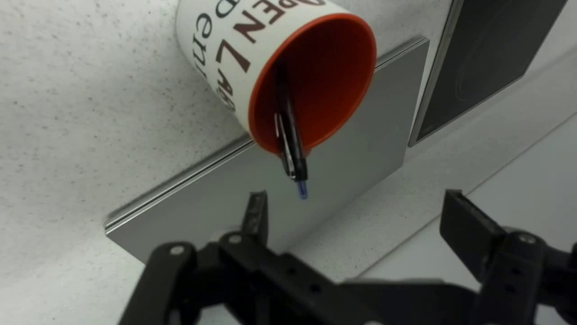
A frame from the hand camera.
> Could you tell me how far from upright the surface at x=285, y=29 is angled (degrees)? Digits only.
4
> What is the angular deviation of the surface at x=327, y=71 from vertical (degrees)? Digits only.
9
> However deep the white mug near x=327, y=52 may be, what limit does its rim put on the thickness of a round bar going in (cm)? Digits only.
7.6
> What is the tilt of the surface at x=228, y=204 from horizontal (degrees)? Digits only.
1
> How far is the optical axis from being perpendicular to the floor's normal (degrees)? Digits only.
34
